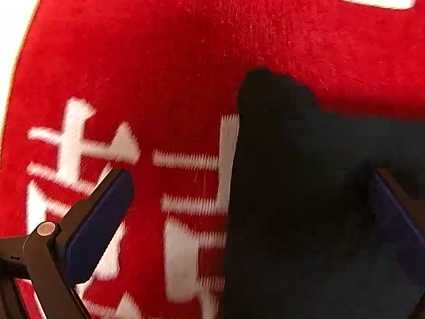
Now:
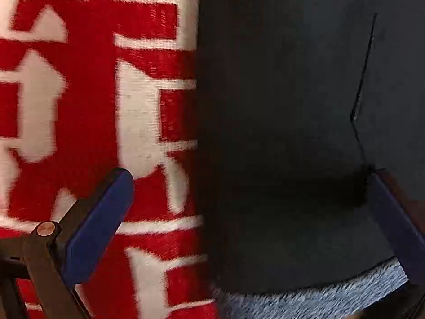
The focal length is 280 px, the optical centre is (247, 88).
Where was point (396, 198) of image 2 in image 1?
on the gripper
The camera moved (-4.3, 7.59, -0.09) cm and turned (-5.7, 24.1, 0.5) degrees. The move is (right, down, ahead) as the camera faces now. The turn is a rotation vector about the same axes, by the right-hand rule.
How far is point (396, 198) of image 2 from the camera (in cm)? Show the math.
In image 1: it moves with the camera, so can't triangulate
Estimated depth ≈ 8.6 cm
